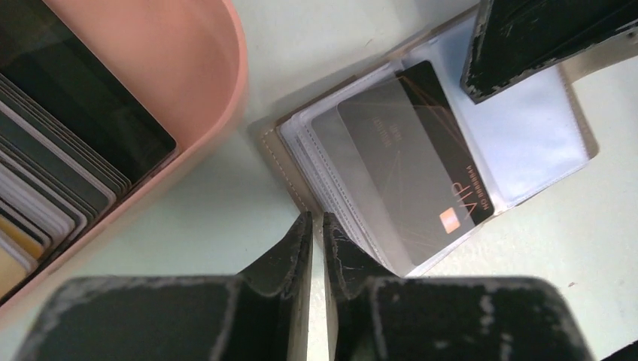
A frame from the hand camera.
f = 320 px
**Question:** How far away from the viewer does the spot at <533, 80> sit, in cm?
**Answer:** 16 cm

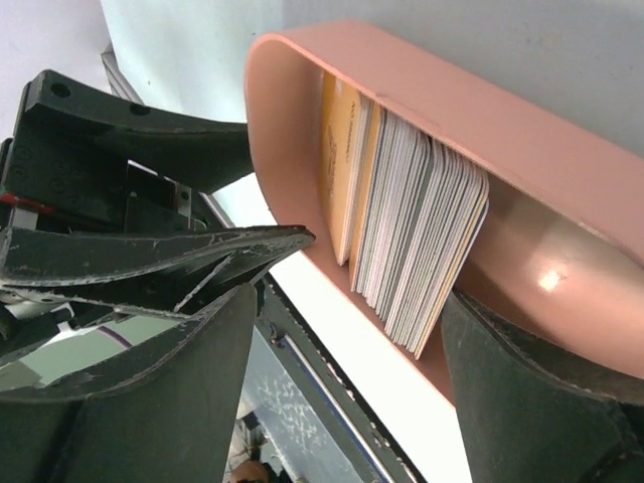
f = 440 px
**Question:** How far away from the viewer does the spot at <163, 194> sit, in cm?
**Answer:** 25 cm

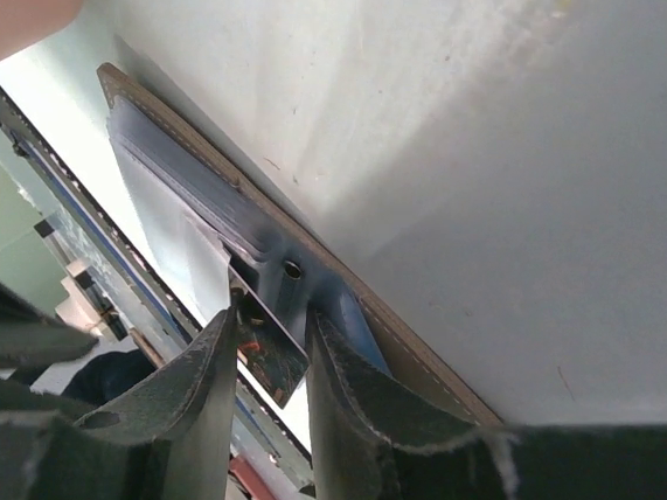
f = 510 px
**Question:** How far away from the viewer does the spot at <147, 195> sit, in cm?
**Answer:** 15 cm

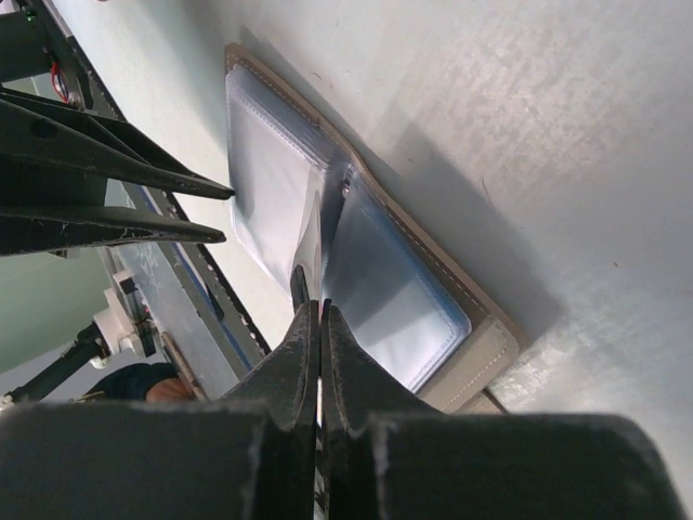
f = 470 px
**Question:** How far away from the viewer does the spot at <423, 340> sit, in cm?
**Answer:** 15 cm

